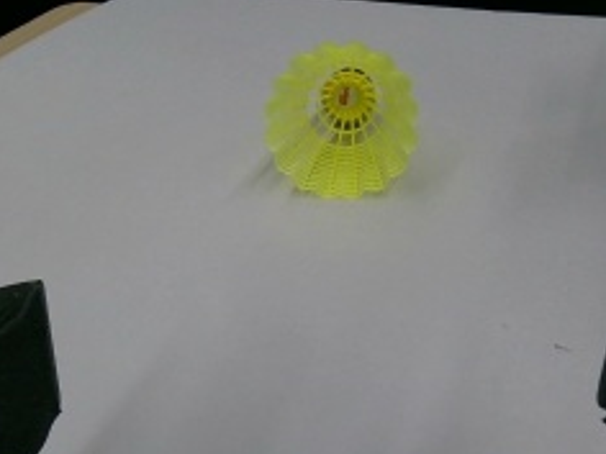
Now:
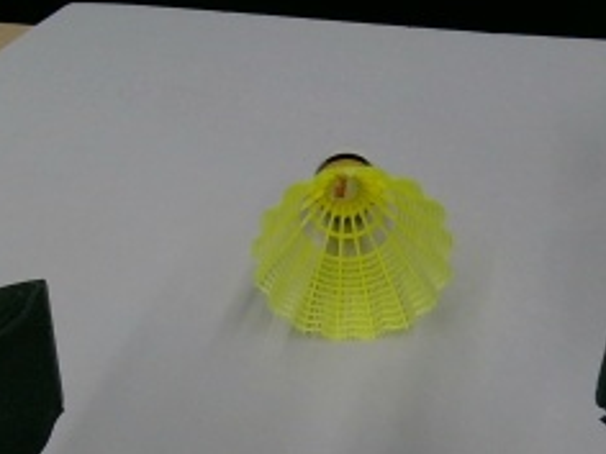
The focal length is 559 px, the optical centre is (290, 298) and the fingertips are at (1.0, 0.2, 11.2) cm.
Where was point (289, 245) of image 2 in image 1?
[297, 126]
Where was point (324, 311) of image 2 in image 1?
[320, 178]
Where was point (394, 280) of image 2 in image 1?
[377, 158]
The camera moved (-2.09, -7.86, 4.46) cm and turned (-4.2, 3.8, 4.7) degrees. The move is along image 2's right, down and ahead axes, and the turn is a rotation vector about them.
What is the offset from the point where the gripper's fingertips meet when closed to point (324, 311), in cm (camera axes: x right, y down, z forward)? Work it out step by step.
In image 1: (320, 178)
Lens distortion: small
Without the rotation = (320, 178) rotated by (4.2, -3.8, -4.7) degrees = (271, 134)
Disparity in y = 134 - 311 = -177 px
Pixels from centre = 134 - 298 = -164 px
Depth = (focal length * move down - pixels from centre * move ahead) / disparity = (559 * (-7.86) - (-164) * 4.46) / (-177) = (-4393.74 - (-731.44)) / (-177) = -3662.3 / (-177) = 20.7 cm
Right of the camera = (x - centre x) * depth / focal length = (324 - 290) * 20.7 / 559 = 1.3 cm
Down from the camera = (y - centre y) * depth / focal length = (311 - 298) * 20.7 / 559 = 0.5 cm
Offset = (right, down, depth) - fingertips = (1.3, 0.5, 20.7) - (1.0, 0.2, 11.2) = (0.3, 0.3, 9.5) cm
Between the fingers? no
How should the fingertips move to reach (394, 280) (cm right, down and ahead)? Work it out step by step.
In image 1: (377, 158)
Lens distortion: small
Without the rotation = (377, 158) rotated by (4.2, -3.8, -4.7) degrees = (327, 110)
Disparity in y = 110 - 280 = -170 px
Pixels from centre = 110 - 298 = -188 px
Depth = (focal length * move down - pixels from centre * move ahead) / disparity = (559 * (-7.86) - (-188) * 4.46) / (-170) = (-4393.74 - (-838.48)) / (-170) = -3555.26 / (-170) = 20.9 cm
Right of the camera = (x - centre x) * depth / focal length = (394 - 290) * 20.9 / 559 = 3.9 cm
Down from the camera = (y - centre y) * depth / focal length = (280 - 298) * 20.9 / 559 = -0.7 cm
Offset = (right, down, depth) - fingertips = (3.9, -0.7, 20.9) - (1.0, 0.2, 11.2) = (2.9, -0.9, 9.7) cm
Between the fingers? no
